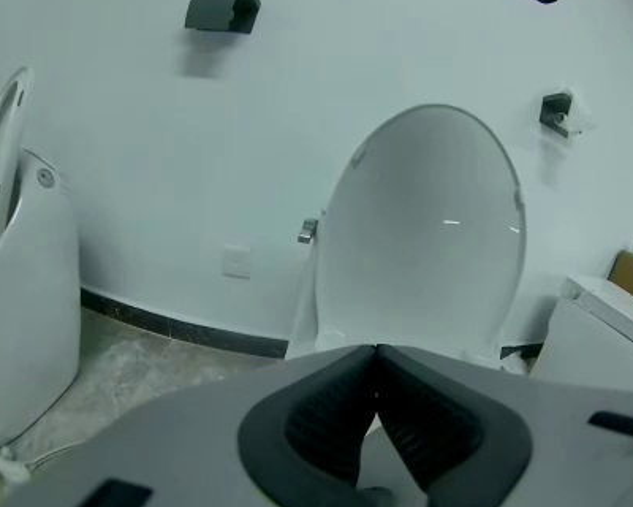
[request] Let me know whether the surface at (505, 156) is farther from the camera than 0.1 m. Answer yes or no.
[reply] Yes
